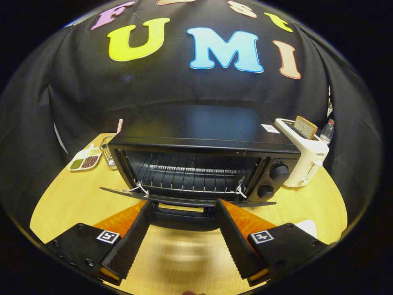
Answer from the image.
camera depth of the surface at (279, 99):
56.3 centimeters
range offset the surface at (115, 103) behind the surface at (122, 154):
32.1 centimeters
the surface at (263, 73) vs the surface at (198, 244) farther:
the surface at (263, 73)
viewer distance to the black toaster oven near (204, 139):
20.3 centimeters
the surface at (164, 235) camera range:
20.8 centimeters
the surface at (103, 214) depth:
22.8 centimeters
